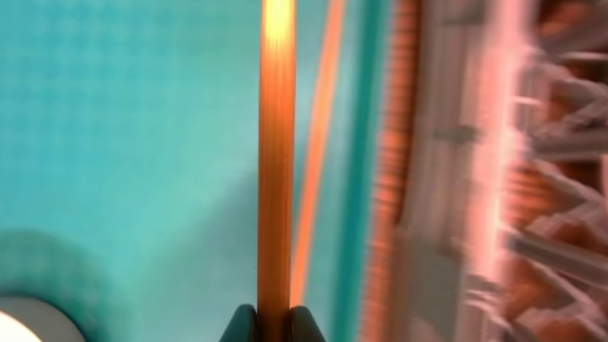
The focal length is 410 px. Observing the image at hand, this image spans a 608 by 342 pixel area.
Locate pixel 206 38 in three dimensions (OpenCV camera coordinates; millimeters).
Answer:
(-60, -82, 246)

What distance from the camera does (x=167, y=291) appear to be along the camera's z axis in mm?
247

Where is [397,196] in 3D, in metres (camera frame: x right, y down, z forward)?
(0.056, 0.015, 0.249)

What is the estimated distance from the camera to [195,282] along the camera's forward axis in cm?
24.7

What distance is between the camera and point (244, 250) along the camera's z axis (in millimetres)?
247

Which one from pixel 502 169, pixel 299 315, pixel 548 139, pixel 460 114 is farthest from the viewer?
pixel 548 139

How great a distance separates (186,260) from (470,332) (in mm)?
165

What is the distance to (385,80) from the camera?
0.778 feet

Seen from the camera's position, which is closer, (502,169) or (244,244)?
(502,169)

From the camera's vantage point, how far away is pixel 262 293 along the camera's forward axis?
0.289 feet

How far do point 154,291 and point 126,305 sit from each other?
20 mm

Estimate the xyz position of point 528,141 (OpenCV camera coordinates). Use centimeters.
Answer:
(12.6, -1.6, 23.9)

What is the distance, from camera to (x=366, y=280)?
24.4 centimetres

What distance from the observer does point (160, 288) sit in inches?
9.70

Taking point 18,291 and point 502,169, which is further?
point 18,291

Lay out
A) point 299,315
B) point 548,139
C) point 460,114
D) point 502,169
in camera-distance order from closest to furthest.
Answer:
point 299,315 < point 502,169 < point 460,114 < point 548,139

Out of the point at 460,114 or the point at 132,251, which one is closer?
the point at 460,114

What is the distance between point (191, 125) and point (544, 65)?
20.5 centimetres

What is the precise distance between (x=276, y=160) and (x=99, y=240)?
0.207 m

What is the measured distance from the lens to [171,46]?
246mm

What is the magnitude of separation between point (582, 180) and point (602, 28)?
0.080 metres

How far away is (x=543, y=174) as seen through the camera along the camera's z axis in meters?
0.242

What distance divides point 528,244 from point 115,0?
0.284 metres
